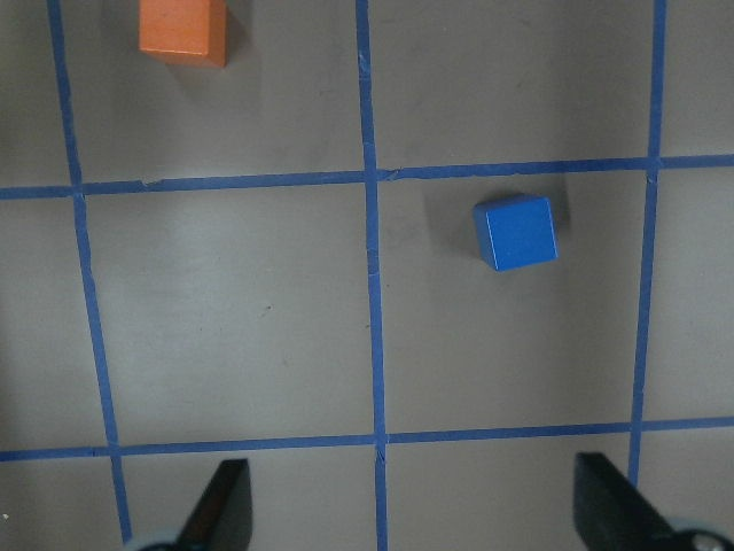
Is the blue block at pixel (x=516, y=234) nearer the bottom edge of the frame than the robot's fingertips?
No.
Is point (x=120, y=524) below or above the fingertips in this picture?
Below.
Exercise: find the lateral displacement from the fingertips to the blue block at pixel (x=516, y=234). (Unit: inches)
Right 3.9 inches.
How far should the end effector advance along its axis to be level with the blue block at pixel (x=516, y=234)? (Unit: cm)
25.7 centimetres.
